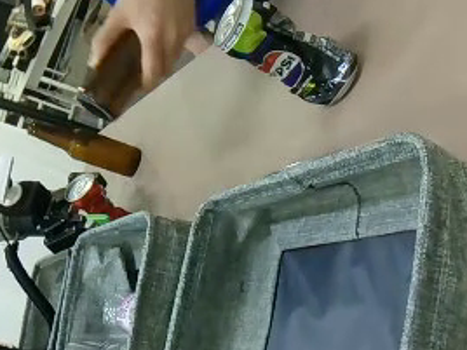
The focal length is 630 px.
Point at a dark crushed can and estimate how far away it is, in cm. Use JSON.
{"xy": [288, 54], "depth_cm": 54.1}
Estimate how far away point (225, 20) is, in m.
0.55
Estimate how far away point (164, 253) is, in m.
0.64
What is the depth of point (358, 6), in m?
0.58
